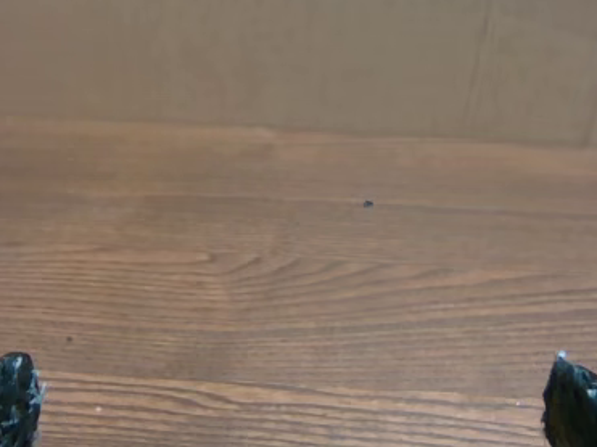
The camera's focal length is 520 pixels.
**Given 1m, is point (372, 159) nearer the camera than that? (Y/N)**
Y

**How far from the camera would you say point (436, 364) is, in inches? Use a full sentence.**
From the viewpoint of this photo, point (436, 364) is 12.6in away.

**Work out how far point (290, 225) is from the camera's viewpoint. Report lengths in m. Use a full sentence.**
Seen from the camera, point (290, 225) lies at a depth of 0.444m.

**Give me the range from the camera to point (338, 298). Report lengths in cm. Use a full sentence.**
Relative to the camera, point (338, 298) sits at a depth of 36.8cm.

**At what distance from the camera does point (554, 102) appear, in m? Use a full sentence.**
Point (554, 102) appears at a camera distance of 0.590m.

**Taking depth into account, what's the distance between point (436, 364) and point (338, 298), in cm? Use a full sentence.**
As the crow flies, point (436, 364) to point (338, 298) is 8.1cm.

